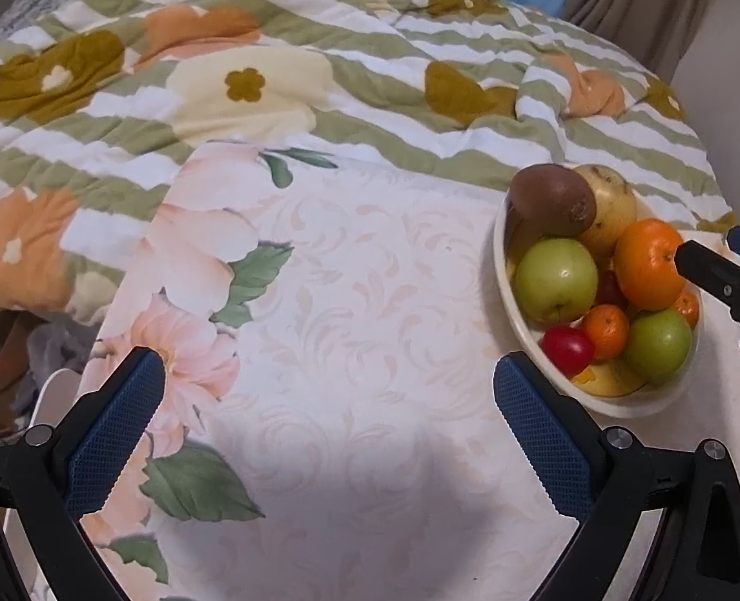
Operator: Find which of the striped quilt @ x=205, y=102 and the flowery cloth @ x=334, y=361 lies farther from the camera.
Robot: The striped quilt is the more distant one.
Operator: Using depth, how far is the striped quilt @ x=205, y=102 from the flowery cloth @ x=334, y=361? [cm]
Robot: 51.1 centimetres
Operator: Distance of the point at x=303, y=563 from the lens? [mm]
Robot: It's roughly 180 millimetres from the lens.
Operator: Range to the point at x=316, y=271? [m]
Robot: It's roughly 0.252 metres from the lens.
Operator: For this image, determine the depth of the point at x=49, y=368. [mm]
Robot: It's 493 millimetres away.
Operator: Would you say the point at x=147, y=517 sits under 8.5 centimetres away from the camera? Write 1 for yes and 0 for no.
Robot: 0
